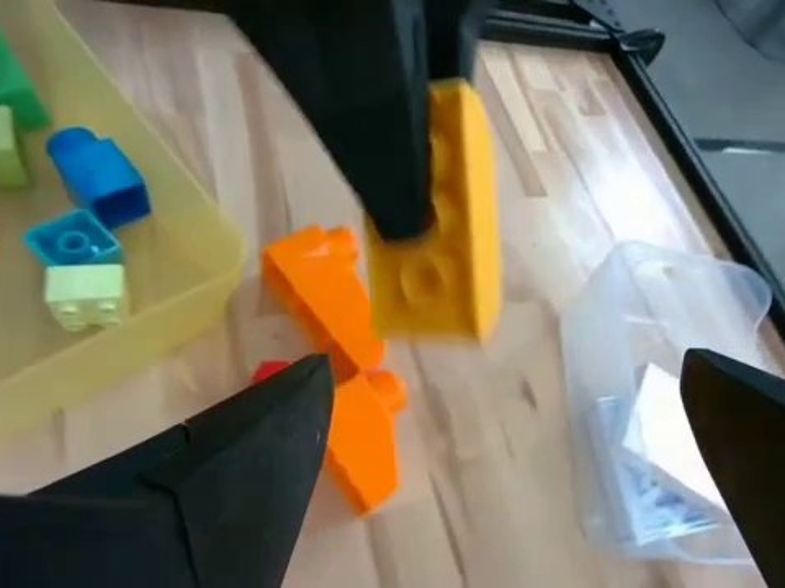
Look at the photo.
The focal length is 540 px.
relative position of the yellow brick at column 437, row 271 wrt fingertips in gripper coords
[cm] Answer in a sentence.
Relative to the gripper's fingertips, the yellow brick at column 437, row 271 is positioned 1.9 centimeters left, 1.4 centimeters up and 3.0 centimeters forward.
